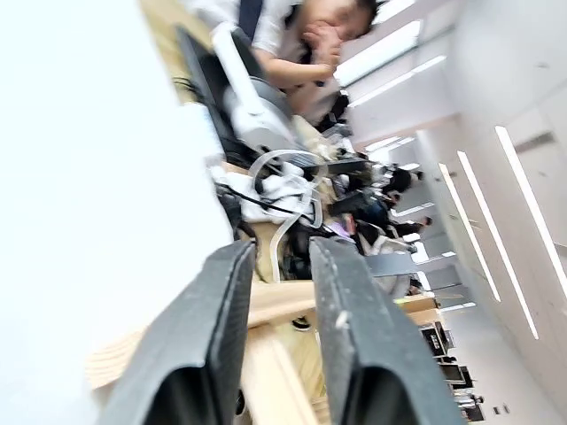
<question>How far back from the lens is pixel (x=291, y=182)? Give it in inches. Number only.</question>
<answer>21.8</answer>
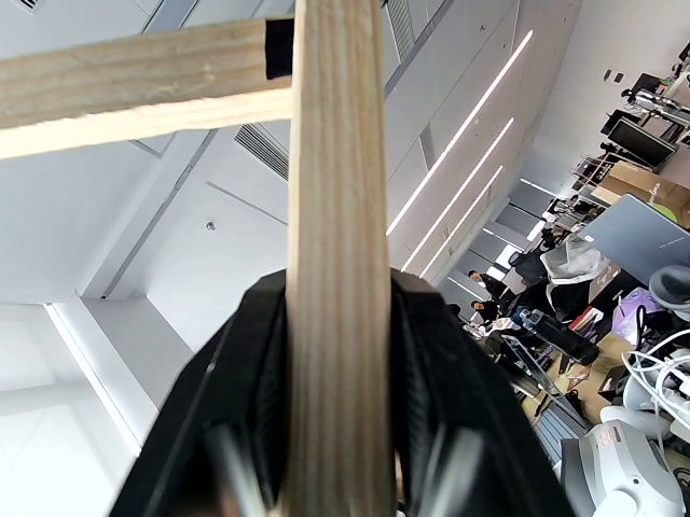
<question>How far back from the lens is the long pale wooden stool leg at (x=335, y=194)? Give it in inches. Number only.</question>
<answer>2.9</answer>
